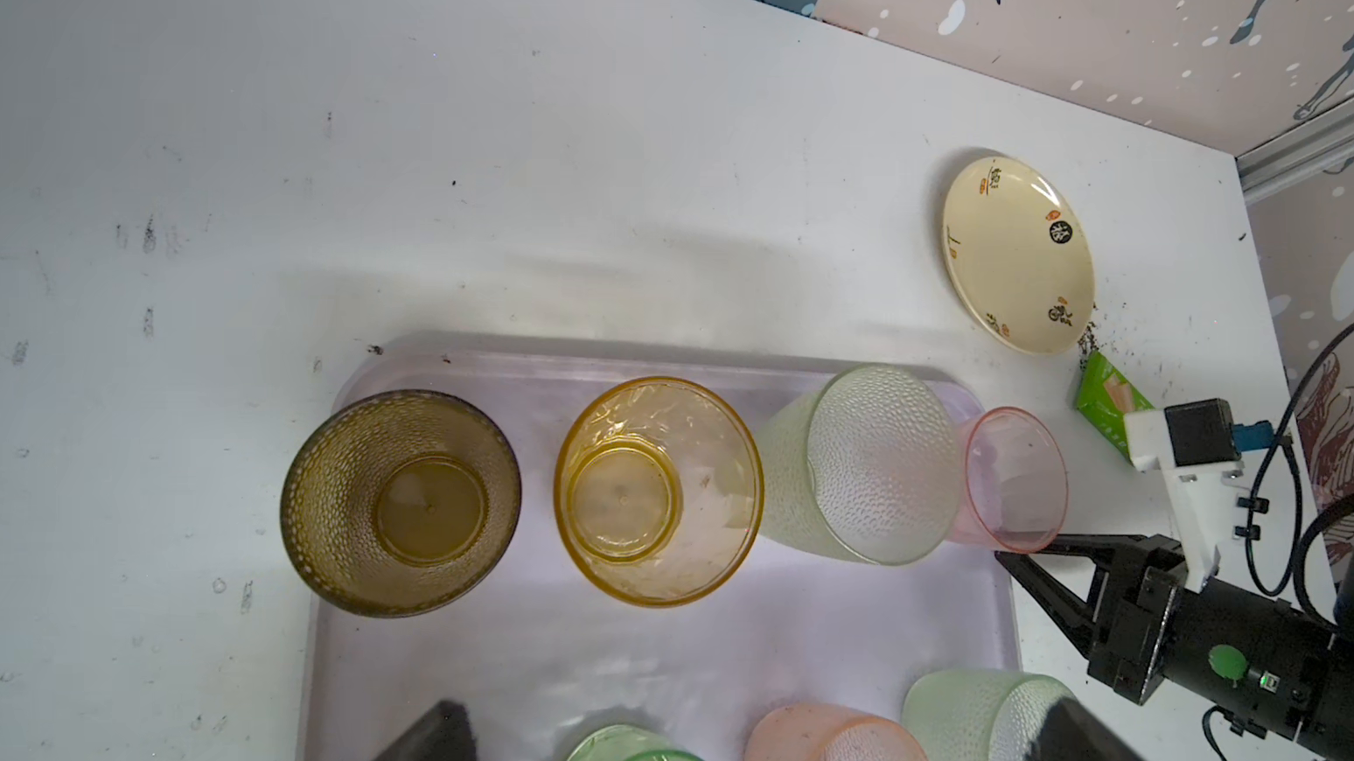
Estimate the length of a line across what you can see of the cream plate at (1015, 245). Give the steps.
Actual size ≈ 15.2 cm
Edge pixels: (971, 164), (1064, 349)
Apparent size = √((1064 − 971)² + (349 − 164)²) = 207 px
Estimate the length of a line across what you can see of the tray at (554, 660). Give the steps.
Actual size ≈ 39.5 cm
Edge pixels: (313, 617), (1016, 667)
Apparent size = √((1016 − 313)² + (667 − 617)²) = 705 px
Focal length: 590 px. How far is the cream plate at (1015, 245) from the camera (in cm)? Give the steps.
Distance from the camera = focal length × actual size ÷ apparent size = 590 × 15.2 ÷ 207 = 43.3 cm
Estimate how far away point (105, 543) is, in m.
0.231
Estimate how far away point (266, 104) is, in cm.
28.7
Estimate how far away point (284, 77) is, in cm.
29.3
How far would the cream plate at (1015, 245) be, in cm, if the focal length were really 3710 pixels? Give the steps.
Distance from the camera = focal length × actual size ÷ apparent size = 3710 × 15.2 ÷ 207 = 272.4 cm
